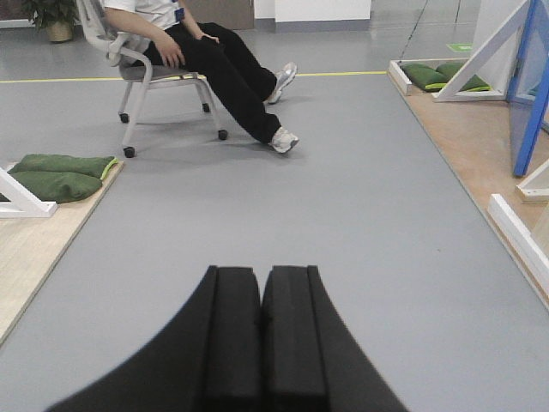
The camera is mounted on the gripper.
Compare the depth of the surface at (372, 136) and the seated person at (206, 59); which is closer to the camera?

The seated person at (206, 59)

Depth comparison between the surface at (157, 178) and the surface at (431, 67): which is farther?

The surface at (431, 67)

Please tell me the depth of the surface at (516, 125) as seen from the camera. Give it in m.

2.12 m

the surface at (405, 118) further than 6.1 m from cam

No

Depth-wise, the surface at (471, 376) or the surface at (226, 334): which comes first?

The surface at (226, 334)

Determine the distance from the seated person at (206, 59) to the surface at (516, 125). Give it in m.

1.55 m

